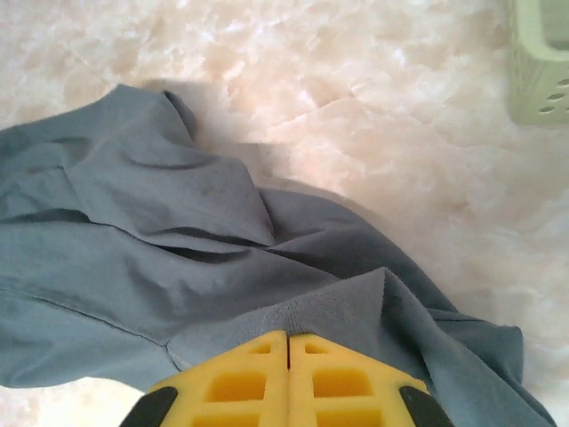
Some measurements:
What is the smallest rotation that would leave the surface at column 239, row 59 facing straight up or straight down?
0°.
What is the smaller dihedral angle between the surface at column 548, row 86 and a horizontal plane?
84°.
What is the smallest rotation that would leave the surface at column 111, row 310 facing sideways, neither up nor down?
86°.
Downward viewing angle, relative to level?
65°.
